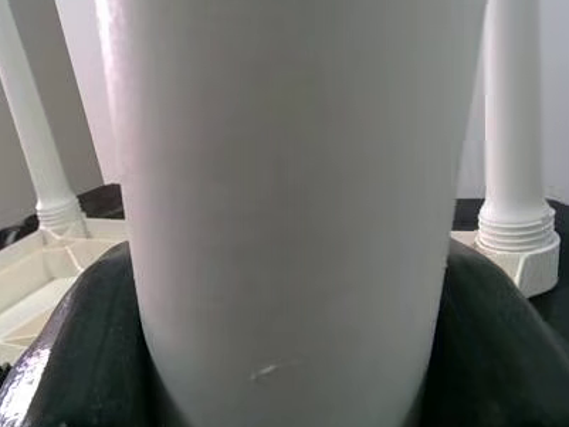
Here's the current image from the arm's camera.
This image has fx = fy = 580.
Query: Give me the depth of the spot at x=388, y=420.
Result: Roughly 6.5 centimetres.
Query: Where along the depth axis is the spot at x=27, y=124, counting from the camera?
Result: Roughly 58.8 centimetres.
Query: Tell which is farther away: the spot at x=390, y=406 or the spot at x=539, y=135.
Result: The spot at x=539, y=135.
